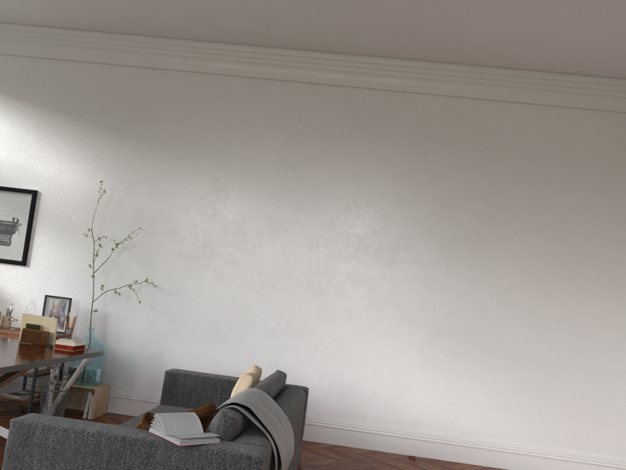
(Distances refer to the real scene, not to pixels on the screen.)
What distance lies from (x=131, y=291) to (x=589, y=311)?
4.65 metres

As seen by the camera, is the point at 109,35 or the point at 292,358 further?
the point at 109,35

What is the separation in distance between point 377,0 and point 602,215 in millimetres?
3078

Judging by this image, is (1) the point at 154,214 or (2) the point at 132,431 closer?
(2) the point at 132,431

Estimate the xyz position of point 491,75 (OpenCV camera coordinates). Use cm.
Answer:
(182, -163, 660)

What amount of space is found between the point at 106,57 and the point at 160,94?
720mm

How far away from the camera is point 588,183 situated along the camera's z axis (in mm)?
6430

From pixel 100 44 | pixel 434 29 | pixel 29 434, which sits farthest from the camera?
pixel 100 44

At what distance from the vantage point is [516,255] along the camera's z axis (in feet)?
21.0

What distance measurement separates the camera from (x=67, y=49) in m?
6.97

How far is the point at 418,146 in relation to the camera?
6.60 metres

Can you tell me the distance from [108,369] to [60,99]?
2.95 meters

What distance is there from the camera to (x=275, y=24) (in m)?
6.26

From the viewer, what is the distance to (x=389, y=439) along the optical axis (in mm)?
6265

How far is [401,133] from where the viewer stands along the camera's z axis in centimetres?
663

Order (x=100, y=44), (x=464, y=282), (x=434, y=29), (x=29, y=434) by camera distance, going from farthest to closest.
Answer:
1. (x=100, y=44)
2. (x=464, y=282)
3. (x=434, y=29)
4. (x=29, y=434)

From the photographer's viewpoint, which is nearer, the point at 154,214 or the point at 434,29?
the point at 434,29

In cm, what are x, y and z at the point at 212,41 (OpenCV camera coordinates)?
(-107, -206, 687)

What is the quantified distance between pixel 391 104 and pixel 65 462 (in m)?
4.85

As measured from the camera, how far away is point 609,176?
21.1ft

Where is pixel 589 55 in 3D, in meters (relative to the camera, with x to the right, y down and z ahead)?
(2.61, -1.69, 6.08)

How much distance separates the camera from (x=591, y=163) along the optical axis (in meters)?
6.45

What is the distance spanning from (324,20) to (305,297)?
2.69 meters
